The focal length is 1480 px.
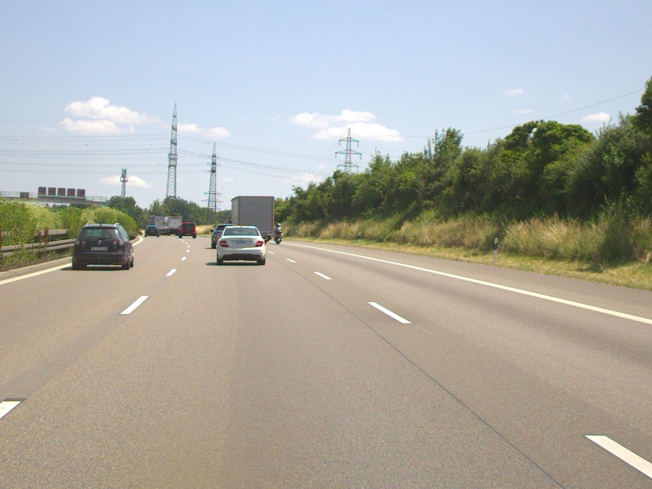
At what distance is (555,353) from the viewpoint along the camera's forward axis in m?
17.7

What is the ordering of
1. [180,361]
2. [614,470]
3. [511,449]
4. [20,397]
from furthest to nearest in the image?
[180,361]
[20,397]
[511,449]
[614,470]

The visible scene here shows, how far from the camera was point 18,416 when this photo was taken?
453 inches

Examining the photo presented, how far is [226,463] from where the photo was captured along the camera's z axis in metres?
9.38

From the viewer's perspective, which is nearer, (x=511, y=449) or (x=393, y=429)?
(x=511, y=449)

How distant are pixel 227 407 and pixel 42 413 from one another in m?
1.54

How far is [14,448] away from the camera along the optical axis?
32.4 ft

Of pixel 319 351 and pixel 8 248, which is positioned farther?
pixel 8 248

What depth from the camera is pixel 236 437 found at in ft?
34.6

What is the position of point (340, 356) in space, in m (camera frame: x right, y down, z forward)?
(0.16, 1.29, 17.04)

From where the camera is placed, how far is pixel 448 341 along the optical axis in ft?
63.0

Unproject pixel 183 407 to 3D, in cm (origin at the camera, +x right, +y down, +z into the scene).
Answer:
(-119, 135, 1229)

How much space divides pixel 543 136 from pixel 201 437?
67867 millimetres

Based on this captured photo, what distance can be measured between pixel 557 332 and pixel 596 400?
8213 mm

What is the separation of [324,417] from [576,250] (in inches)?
1934

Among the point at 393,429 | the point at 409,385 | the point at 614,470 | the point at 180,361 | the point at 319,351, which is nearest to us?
the point at 614,470

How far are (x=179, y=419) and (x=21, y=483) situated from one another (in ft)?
9.74

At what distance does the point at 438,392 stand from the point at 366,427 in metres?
2.55

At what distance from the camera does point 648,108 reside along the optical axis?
175ft

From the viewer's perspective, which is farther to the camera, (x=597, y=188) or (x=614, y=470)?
(x=597, y=188)

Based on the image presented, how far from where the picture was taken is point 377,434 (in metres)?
10.9

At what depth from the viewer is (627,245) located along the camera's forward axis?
5295 cm

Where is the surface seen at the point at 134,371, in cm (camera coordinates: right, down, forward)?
(-195, 128, 1500)
